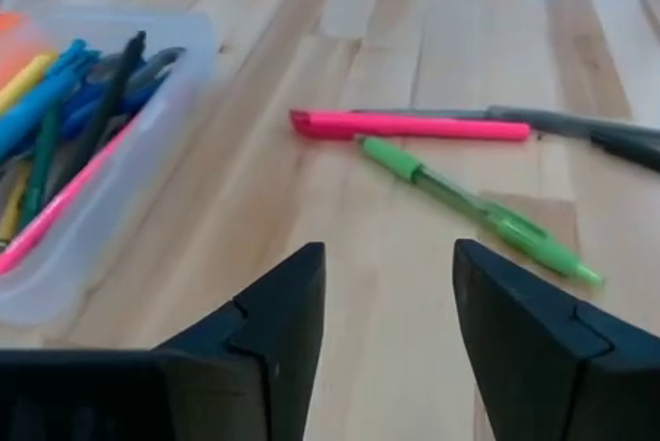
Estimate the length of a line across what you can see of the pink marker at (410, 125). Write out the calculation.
Actual size ~ 13.5 cm
Opposite edges: (293, 125), (530, 126)
Size in the image = sqrt((530 - 293)**2 + (126 - 125)**2) = 237 px
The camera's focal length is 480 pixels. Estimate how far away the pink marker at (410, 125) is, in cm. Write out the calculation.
Depth = focal length * actual size / size in the image = 480 * 13.5 / 237 = 27.3 cm
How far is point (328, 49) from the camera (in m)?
0.350
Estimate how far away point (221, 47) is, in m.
0.356
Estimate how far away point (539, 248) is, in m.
0.209
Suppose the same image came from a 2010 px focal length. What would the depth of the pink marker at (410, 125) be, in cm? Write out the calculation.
Depth = focal length * actual size / size in the image = 2010 * 13.5 / 237 = 114.5 cm
